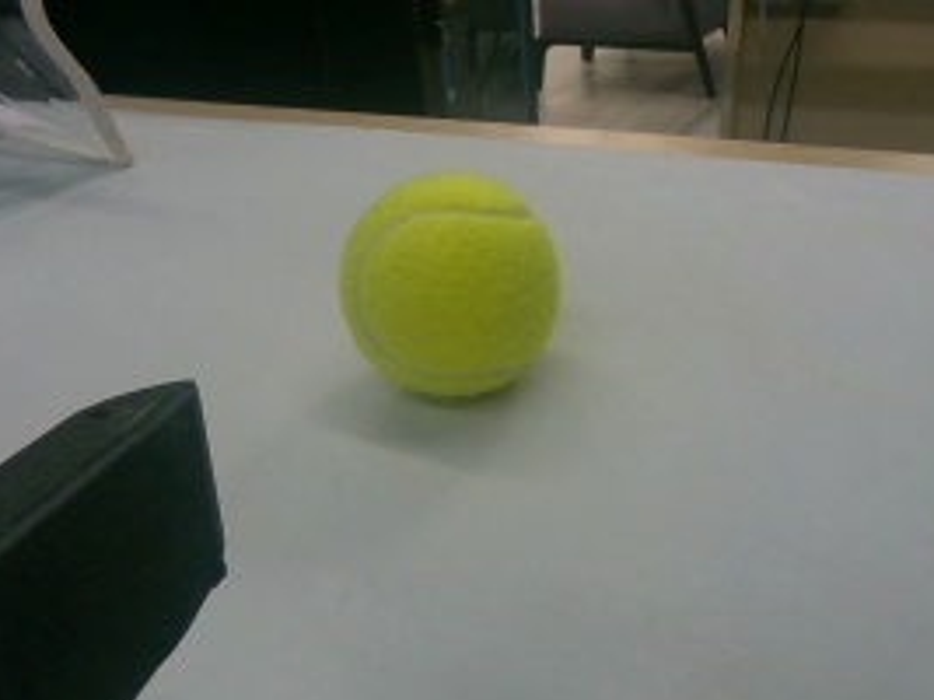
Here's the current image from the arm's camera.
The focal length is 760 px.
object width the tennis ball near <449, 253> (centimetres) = 6.1
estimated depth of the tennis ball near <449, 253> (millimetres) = 200
